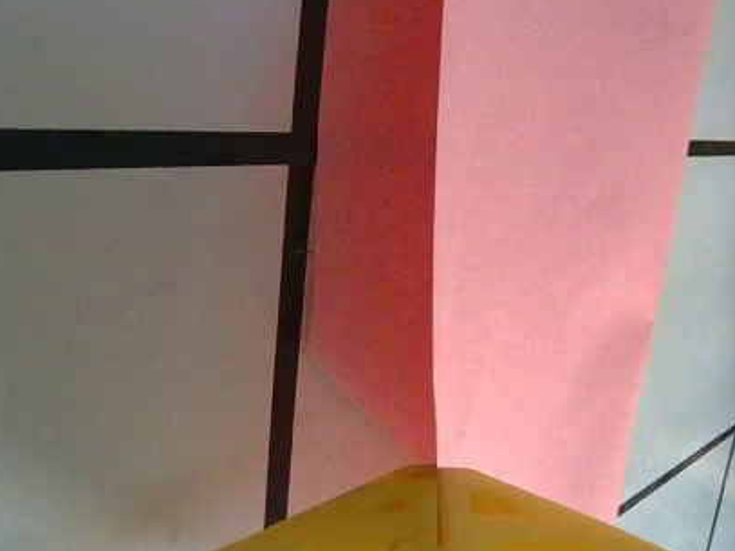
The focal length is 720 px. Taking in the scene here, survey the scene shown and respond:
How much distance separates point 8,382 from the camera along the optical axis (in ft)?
0.248

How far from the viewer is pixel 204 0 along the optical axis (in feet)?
0.252

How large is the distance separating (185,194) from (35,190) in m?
0.016

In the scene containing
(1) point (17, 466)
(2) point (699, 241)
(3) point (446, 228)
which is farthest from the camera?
(2) point (699, 241)

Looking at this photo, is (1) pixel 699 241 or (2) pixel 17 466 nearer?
(2) pixel 17 466

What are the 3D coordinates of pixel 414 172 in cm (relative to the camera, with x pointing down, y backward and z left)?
(-1.4, -9.4, -0.6)

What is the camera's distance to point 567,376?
0.480 ft

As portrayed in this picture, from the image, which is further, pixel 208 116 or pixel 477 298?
pixel 477 298

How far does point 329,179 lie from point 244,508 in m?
0.047

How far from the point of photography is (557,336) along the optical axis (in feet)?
0.455

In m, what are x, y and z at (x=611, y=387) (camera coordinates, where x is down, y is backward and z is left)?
(0.026, -0.163, -0.057)

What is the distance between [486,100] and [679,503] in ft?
0.592

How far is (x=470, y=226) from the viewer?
111 millimetres

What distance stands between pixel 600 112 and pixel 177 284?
85 mm

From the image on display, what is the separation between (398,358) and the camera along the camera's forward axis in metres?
0.101

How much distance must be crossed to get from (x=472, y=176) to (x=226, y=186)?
4.0cm

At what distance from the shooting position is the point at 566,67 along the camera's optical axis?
118mm

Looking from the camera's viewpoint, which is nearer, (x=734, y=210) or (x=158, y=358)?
(x=158, y=358)

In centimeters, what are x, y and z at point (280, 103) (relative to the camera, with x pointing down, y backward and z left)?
(-2.1, -8.7, 1.0)

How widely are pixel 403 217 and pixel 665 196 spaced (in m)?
0.089

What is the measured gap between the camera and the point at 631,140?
0.458 feet

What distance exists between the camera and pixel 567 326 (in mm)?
141

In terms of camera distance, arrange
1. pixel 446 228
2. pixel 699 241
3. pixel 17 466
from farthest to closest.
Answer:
pixel 699 241
pixel 446 228
pixel 17 466
